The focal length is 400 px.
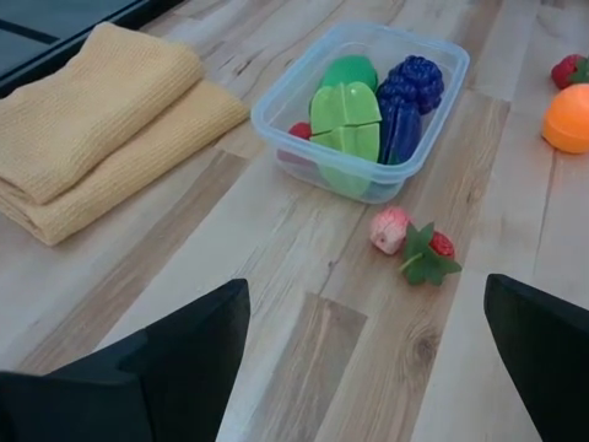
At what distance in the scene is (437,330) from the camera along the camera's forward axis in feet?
0.741

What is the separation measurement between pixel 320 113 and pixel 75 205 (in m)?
0.174

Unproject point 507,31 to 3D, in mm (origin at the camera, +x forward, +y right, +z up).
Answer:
(443, 249, 222)

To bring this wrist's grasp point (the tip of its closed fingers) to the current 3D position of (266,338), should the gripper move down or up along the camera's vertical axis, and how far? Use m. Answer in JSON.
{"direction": "down", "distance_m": 0.047}

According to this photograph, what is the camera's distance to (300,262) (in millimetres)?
260

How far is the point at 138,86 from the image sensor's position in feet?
1.080

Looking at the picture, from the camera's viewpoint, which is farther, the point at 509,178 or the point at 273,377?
the point at 509,178

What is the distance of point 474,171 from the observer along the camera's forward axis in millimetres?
304

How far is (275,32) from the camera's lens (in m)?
0.449

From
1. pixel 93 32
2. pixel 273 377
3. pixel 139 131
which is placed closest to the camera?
pixel 273 377

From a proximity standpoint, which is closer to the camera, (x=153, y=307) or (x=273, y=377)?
(x=273, y=377)

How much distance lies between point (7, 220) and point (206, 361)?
0.921 feet

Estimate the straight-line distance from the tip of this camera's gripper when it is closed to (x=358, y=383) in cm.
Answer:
12.3

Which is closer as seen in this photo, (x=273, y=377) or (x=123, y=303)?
(x=273, y=377)

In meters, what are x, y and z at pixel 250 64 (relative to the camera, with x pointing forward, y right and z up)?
(0.410, -0.043, 0.159)

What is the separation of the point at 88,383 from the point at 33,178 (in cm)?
26.6

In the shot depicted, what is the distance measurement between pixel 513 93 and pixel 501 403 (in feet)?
0.966

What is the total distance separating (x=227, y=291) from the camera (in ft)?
0.320

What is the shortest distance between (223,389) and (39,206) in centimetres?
23.7

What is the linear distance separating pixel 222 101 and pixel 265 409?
0.248 meters

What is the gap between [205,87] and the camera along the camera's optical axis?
35.7 cm

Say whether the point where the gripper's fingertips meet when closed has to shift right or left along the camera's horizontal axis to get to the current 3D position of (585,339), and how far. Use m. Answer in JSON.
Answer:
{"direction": "right", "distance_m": 0.031}

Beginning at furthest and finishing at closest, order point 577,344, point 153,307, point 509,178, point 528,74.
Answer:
point 528,74
point 509,178
point 153,307
point 577,344

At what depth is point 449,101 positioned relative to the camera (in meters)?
0.278

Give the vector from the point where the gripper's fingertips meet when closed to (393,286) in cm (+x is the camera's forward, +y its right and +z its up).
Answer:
(13.8, 4.3, -2.1)

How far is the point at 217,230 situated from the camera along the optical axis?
0.279 meters

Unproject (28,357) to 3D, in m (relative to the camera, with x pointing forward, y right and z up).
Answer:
(0.230, -0.146, -0.076)
